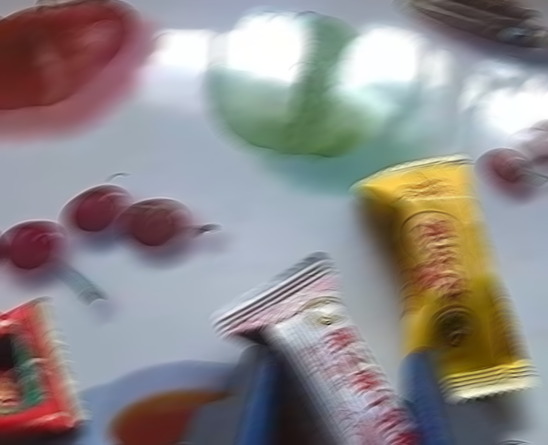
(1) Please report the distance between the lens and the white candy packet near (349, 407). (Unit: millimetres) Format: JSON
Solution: {"value_mm": 108}
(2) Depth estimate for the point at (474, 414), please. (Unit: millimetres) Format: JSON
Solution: {"value_mm": 87}
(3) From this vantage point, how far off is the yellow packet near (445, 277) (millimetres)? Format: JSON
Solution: {"value_mm": 128}
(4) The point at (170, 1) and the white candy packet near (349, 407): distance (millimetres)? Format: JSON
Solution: {"value_mm": 200}
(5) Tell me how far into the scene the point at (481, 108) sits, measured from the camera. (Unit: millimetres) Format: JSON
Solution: {"value_mm": 195}
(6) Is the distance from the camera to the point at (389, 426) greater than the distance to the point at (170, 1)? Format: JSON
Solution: {"value": false}
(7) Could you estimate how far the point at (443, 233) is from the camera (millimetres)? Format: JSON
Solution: {"value_mm": 135}
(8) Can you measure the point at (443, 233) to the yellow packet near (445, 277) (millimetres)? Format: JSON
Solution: {"value_mm": 14}
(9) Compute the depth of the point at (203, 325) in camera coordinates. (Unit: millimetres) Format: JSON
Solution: {"value_mm": 135}
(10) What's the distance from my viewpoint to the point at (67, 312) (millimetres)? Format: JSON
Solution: {"value_mm": 134}
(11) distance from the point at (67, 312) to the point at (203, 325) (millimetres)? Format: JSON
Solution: {"value_mm": 41}
